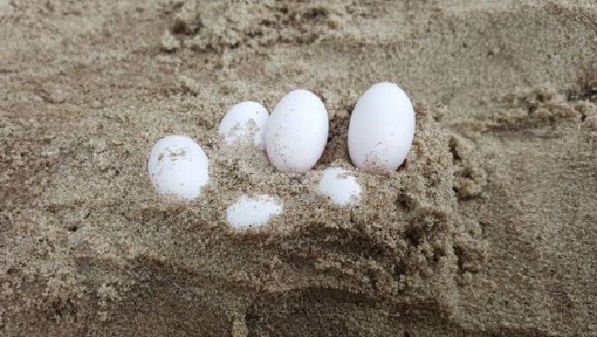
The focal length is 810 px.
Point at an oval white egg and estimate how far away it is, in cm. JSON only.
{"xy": [381, 129], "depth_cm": 26.7}
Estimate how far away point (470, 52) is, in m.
0.330
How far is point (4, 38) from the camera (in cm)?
34.4
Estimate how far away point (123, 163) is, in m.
0.283
